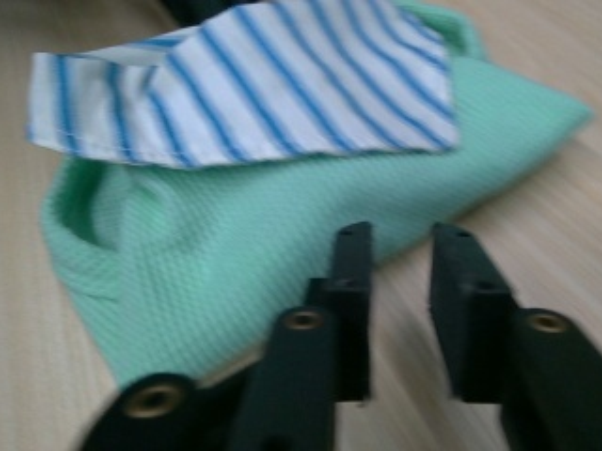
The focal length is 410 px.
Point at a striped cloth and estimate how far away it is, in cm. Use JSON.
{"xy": [254, 85], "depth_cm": 13.7}
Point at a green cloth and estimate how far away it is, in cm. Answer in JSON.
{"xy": [247, 254], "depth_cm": 10.0}
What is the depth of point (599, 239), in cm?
13.2
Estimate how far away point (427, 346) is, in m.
0.120
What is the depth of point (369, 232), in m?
0.094
